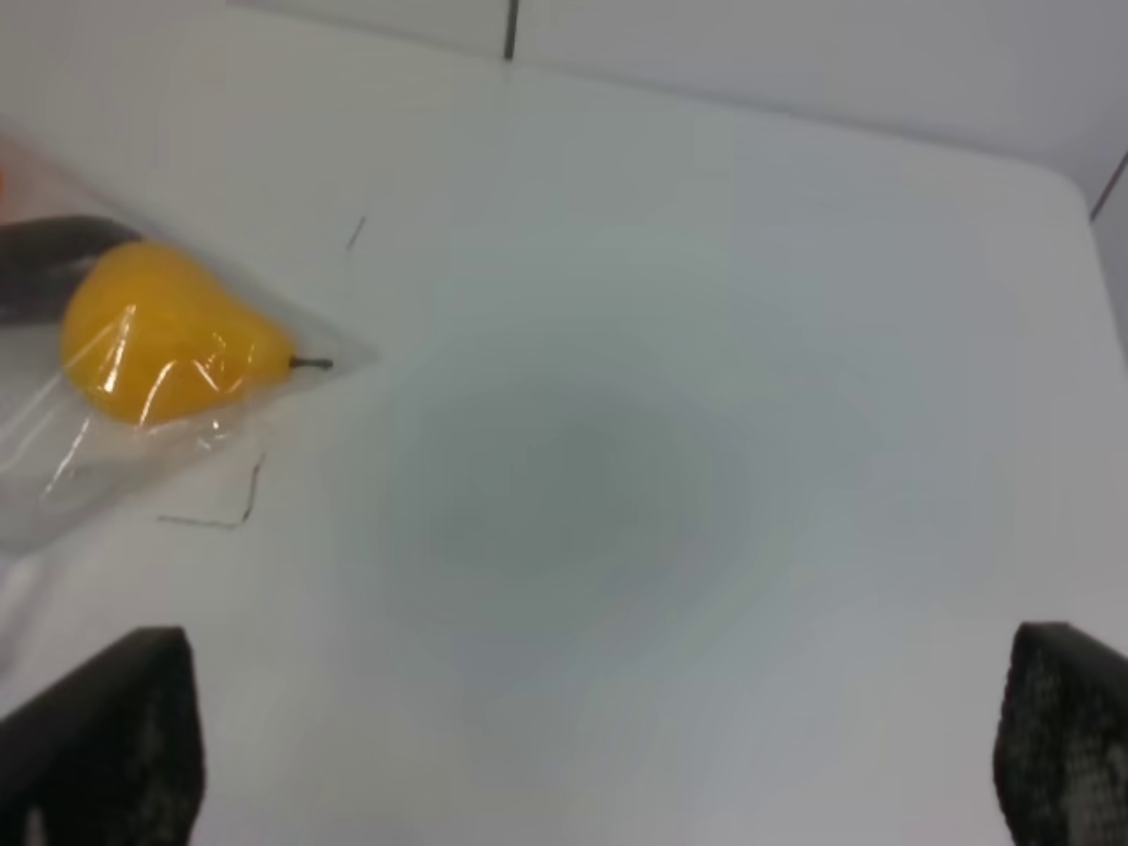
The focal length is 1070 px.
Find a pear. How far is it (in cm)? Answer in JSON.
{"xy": [148, 337], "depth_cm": 46.9}
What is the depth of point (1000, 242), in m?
0.640
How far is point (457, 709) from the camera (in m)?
0.411
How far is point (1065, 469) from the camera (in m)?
0.532
